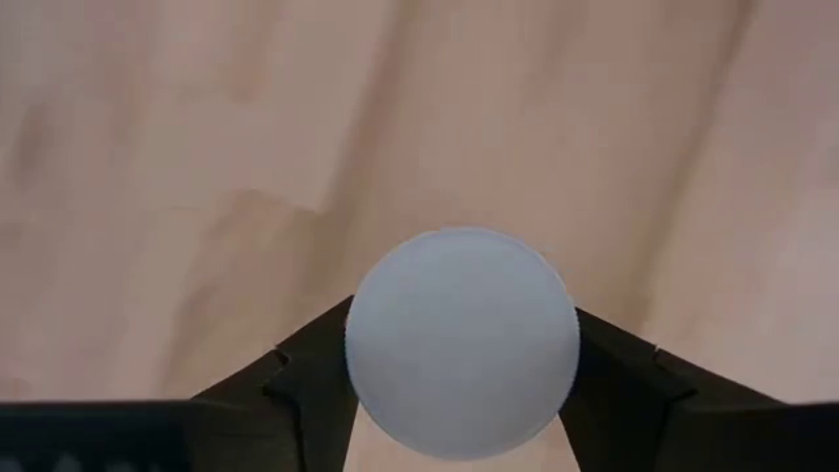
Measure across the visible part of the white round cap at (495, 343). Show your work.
True span ≈ 4.5 cm
Endpoints: (346, 343), (578, 343)
Span in the image = 578 - 346 = 232 px
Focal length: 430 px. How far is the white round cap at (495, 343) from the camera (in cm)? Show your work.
Depth = focal length · true span / span in the image = 430 · 4.5 / 232 = 8.3 cm
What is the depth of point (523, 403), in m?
0.08
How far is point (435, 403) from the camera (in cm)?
8.3
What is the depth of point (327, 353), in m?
0.07
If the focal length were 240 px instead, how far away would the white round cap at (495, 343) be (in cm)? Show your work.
Depth = focal length · true span / span in the image = 240 · 4.5 / 232 = 4.7 cm
